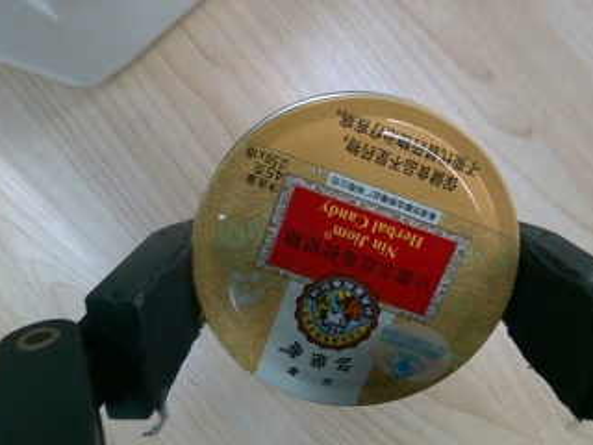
Say which is more distant from the camera: pixel column 95, row 277 or the round gold candy tin at column 354, row 251. Answer in JSON.

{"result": "pixel column 95, row 277"}

If I'm looking through this camera, how far away is pixel column 113, row 308 in meters? A rough figure will do. Answer in JSON.

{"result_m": 0.07}

How far is pixel column 126, row 351 from me, looking through this camera in meters? A rough figure will do. Answer in JSON.

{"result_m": 0.07}

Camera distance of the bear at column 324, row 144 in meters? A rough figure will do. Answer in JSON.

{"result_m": null}

